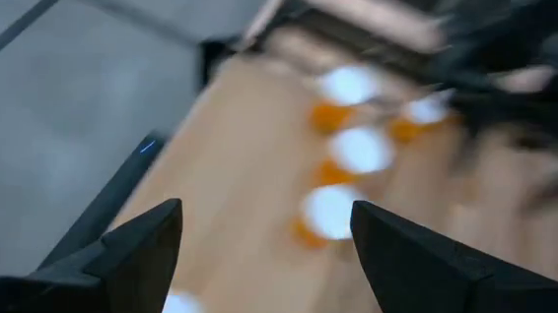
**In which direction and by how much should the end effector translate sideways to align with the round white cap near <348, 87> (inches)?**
From here, 3.4 in right.

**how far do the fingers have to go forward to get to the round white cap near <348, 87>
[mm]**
It's 205 mm.

